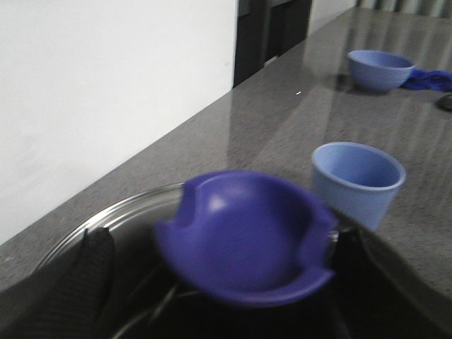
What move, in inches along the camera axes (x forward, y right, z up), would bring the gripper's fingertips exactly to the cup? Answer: 9.4, 5.3, 0.4
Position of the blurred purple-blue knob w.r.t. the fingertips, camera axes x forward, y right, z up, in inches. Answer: 0.1, 0.3, 0.3
